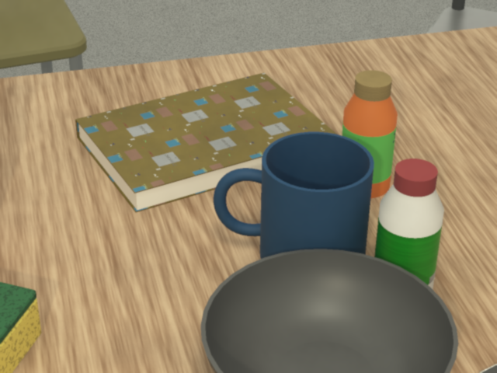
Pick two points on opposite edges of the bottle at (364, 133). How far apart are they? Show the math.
Actual span ≈ 4.3 cm
Edges: (342, 131), (394, 136)
Apparent span = √((394 - 342)² + (136 - 131)²) = 52 px
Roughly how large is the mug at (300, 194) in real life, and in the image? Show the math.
Actual span ≈ 12.0 cm
Edges: (213, 198), (371, 192)
Apparent span = √((371 - 213)² + (198 - 192)²) = 158 px
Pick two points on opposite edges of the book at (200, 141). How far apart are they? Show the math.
Actual span ≈ 20.2 cm
Edges: (100, 167), (312, 114)
Apparent span = √((312 - 100)² + (167 - 114)²) = 219 px
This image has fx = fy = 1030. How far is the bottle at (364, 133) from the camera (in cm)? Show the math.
Distance = focal length × actual span / apparent span = 1030 × 4.3 / 52 = 85.2 cm
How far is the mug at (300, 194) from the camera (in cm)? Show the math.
Distance = focal length × actual span / apparent span = 1030 × 12.0 / 158 = 78.2 cm
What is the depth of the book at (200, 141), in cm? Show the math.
Distance = focal length × actual span / apparent span = 1030 × 20.2 / 219 = 95.0 cm
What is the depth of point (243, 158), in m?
0.90
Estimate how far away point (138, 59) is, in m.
3.08
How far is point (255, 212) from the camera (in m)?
0.86
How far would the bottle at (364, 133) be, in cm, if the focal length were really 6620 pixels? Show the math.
Distance = focal length × actual span / apparent span = 6620 × 4.3 / 52 = 547.4 cm
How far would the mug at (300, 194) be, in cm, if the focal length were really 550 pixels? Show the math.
Distance = focal length × actual span / apparent span = 550 × 12.0 / 158 = 41.8 cm
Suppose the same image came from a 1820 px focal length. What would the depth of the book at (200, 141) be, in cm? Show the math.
Distance = focal length × actual span / apparent span = 1820 × 20.2 / 219 = 167.9 cm
